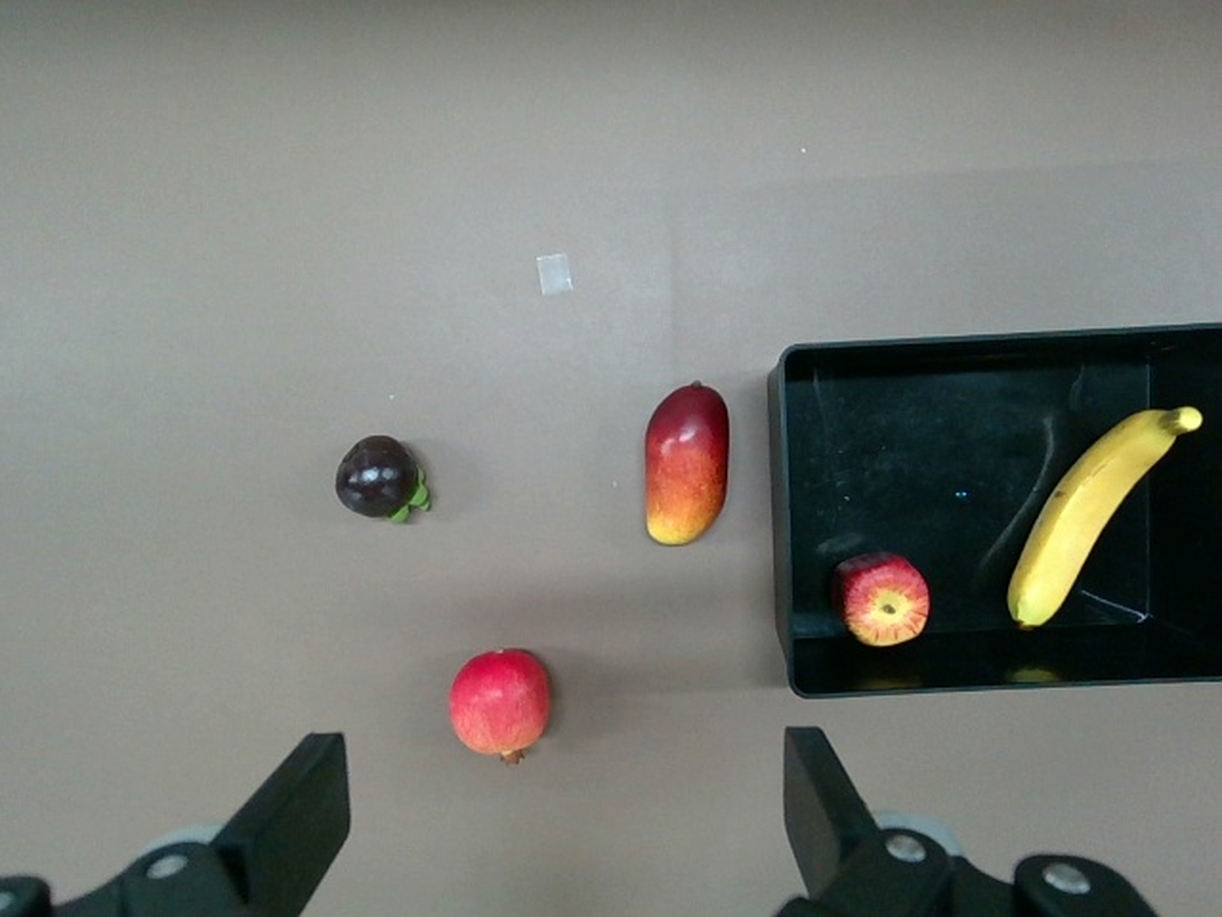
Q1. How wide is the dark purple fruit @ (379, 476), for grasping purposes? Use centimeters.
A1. The span of the dark purple fruit @ (379, 476) from edge to edge is 5.7 centimetres.

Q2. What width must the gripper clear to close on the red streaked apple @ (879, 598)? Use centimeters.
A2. A grasp on the red streaked apple @ (879, 598) requires a jaw opening of about 6.4 centimetres.

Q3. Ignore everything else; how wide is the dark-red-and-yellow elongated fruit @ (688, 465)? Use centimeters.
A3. Measured across, the dark-red-and-yellow elongated fruit @ (688, 465) comes to 6.2 centimetres.

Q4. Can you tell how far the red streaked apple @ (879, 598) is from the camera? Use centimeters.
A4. In this image, the depth of the red streaked apple @ (879, 598) is roughly 53.2 centimetres.

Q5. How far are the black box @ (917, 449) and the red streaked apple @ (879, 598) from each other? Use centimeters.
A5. A string stretched from the black box @ (917, 449) to the red streaked apple @ (879, 598) would measure 13.1 centimetres.

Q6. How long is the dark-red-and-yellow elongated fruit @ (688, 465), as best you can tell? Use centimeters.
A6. The physical length of the dark-red-and-yellow elongated fruit @ (688, 465) comes to roughly 11.7 centimetres.

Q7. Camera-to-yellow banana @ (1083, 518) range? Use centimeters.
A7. The yellow banana @ (1083, 518) is at a depth of 55.2 centimetres.

